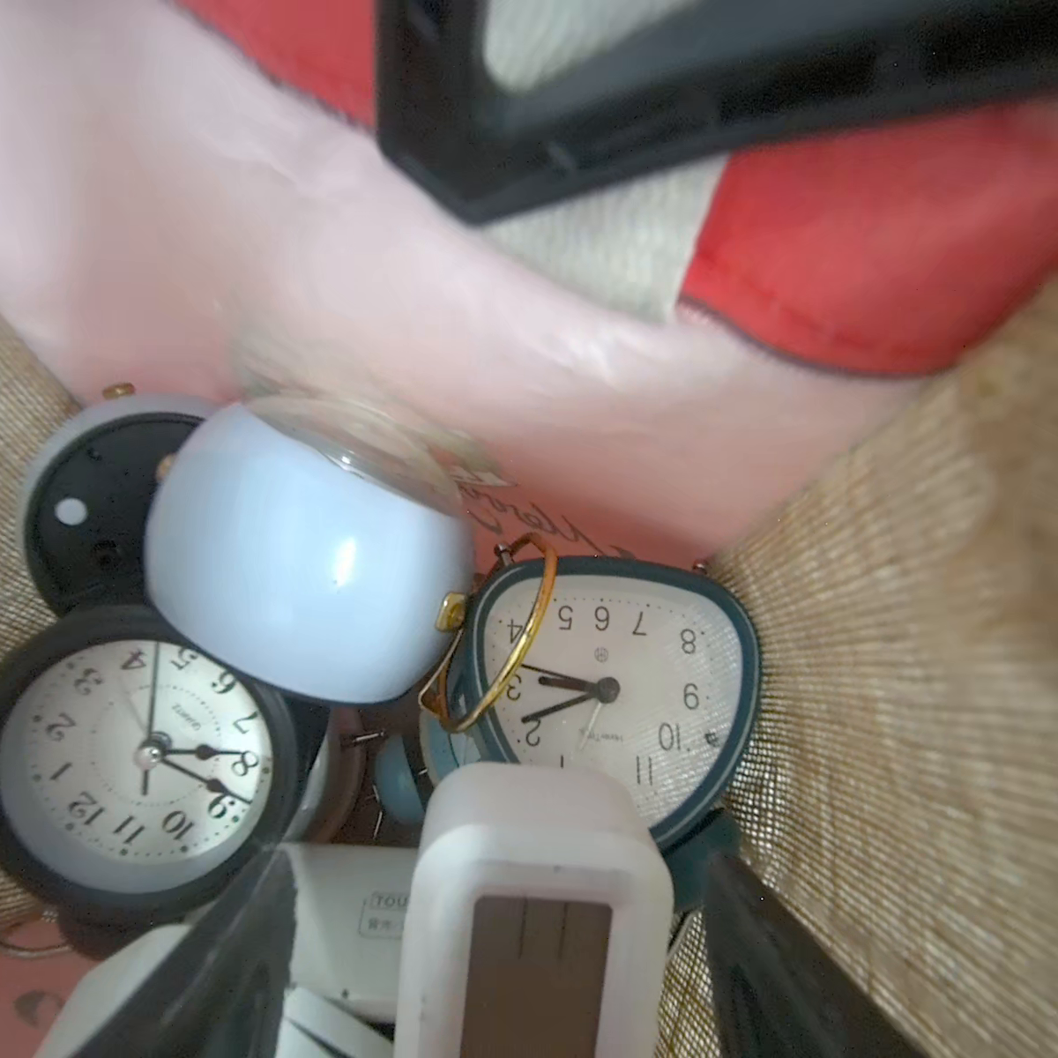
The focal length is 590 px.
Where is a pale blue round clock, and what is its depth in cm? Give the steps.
Position in the image: (300, 558)
Edge pixels: (155, 492), (463, 595)
Span in the image = √((463 - 155)² + (595 - 492)²) = 325 px
True span ≈ 8.1 cm
Depth = focal length · true span / span in the image = 590 · 8.1 / 325 = 14.7 cm
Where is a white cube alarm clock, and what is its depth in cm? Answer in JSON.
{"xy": [530, 908], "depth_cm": 11.6}
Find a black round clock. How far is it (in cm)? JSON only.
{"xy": [135, 760], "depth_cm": 16.2}
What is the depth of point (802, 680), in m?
0.138
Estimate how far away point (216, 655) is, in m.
0.145
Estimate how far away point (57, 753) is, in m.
0.160
